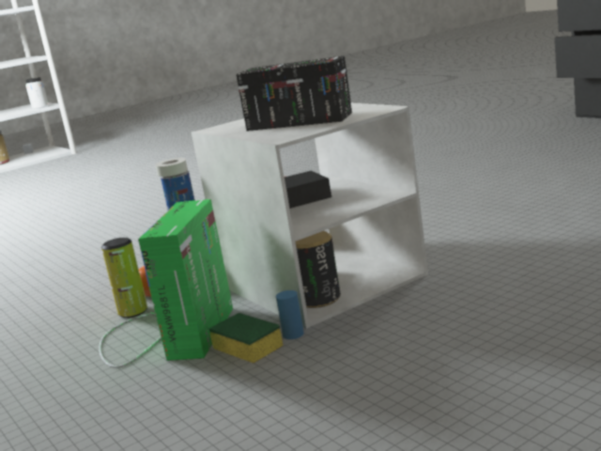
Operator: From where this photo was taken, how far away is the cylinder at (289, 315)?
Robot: About 112.9 cm.
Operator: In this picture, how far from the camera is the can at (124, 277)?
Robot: About 129.6 cm.
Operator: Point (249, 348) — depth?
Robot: About 107.9 cm.
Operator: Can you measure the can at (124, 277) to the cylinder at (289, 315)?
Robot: About 33.3 cm.
